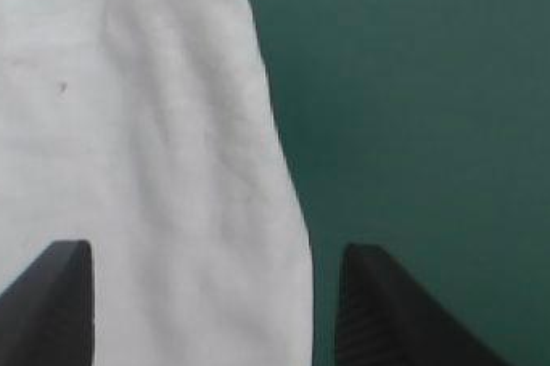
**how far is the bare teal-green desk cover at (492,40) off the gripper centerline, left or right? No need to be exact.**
Right 88 mm.

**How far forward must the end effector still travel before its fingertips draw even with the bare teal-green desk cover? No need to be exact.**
Around 136 mm.

